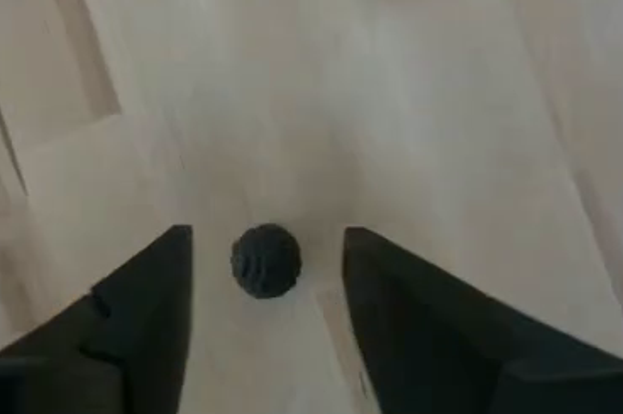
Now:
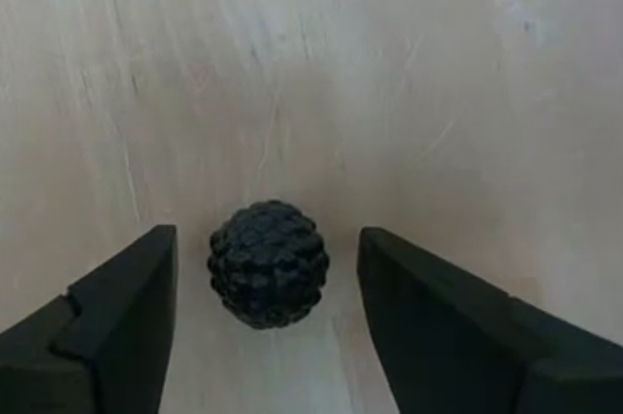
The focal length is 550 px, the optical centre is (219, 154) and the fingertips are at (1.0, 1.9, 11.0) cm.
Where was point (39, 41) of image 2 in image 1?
[125, 141]
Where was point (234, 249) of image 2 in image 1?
[244, 251]
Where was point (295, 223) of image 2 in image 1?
[280, 234]
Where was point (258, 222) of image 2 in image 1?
[258, 235]
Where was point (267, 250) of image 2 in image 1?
[264, 251]
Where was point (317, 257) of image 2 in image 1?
[293, 252]
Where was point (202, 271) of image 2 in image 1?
[226, 265]
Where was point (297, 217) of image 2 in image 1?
[281, 230]
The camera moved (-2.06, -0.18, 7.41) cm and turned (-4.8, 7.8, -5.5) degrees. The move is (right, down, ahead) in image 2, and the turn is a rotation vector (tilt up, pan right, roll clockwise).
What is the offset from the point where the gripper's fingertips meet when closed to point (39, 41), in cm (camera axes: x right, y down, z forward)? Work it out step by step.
In image 1: (125, 141)
Lens distortion: small
With the camera's turn undone = (125, 141) rotated by (4.8, -7.8, 5.5) degrees = (49, 80)
Disparity in y = 80 - 41 = 39 px
Pixels from centre = 80 - 154 = -74 px
Depth = (focal length * move down - pixels from centre * move ahead) / disparity = (550 * (-0.18) - (-74) * 7.41) / 39 = (-99 - (-548.34)) / 39 = 449.34 / 39 = 11.5 cm
Right of the camera = (x - centre x) * depth / focal length = (39 - 219) * 11.5 / 550 = -3.8 cm
Down from the camera = (y - centre y) * depth / focal length = (41 - 154) * 11.5 / 550 = -2.4 cm
Offset = (right, down, depth) - fingertips = (-3.8, -2.4, 11.5) - (1.0, 1.9, 11.0) = (-4.8, -4.3, 0.5) cm
Between the fingers? no
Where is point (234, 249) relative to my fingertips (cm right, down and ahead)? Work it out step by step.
In image 1: (244, 251)
Lens distortion: small
With the camera's turn undone = (244, 251) rotated by (4.8, -7.8, 5.5) degrees = (162, 203)
Disparity in x = 162 - 234 = -72 px
Pixels from centre = 162 - 219 = -57 px
Depth = (focal length * move right - pixels from centre * move ahead) / disparity = (550 * (-2.06) - (-57) * 7.41) / (-72) = (-1133 - (-422.37)) / (-72) = -710.63 / (-72) = 9.9 cm
Right of the camera = (x - centre x) * depth / focal length = (234 - 219) * 9.9 / 550 = 0.3 cm
Down from the camera = (y - centre y) * depth / focal length = (249 - 154) * 9.9 / 550 = 1.7 cm
Offset = (right, down, depth) - fingertips = (0.3, 1.7, 9.9) - (1.0, 1.9, 11.0) = (-0.7, -0.2, -1.1) cm
Between the fingers? yes
